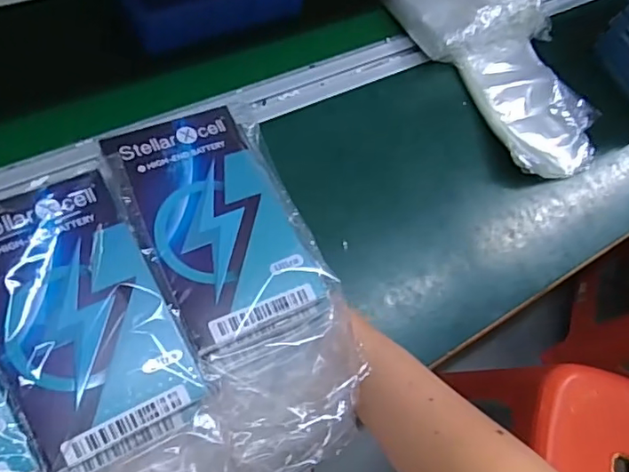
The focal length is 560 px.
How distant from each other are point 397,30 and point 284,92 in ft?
0.589

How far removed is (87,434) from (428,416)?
18.7cm

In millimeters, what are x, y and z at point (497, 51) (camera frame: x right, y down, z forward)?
(219, -221, 668)

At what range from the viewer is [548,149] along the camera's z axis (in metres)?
0.657

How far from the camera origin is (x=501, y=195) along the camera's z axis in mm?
618

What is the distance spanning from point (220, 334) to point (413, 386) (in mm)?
129

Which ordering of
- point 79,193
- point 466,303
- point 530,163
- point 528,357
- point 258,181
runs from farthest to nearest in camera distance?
point 528,357, point 530,163, point 466,303, point 258,181, point 79,193

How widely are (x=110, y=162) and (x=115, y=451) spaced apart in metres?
0.152

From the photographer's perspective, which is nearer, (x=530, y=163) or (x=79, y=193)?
(x=79, y=193)

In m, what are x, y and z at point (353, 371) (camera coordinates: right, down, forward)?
(0.024, 0.083, 0.337)

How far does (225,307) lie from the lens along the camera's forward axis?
29.4cm

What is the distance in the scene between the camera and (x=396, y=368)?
13.72 inches

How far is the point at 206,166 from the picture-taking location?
32.5cm

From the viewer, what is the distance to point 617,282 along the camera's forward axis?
5.034ft

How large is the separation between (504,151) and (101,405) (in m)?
0.522

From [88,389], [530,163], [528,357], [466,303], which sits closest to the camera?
[88,389]

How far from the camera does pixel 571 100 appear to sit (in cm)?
68.9

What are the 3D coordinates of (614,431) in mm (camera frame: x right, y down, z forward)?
(483, 315, 853)

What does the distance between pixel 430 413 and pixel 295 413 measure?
0.267 ft

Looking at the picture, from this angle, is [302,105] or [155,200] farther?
[302,105]

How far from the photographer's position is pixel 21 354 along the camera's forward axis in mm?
263

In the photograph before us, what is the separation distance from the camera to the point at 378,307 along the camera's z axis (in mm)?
527

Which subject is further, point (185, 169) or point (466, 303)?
point (466, 303)
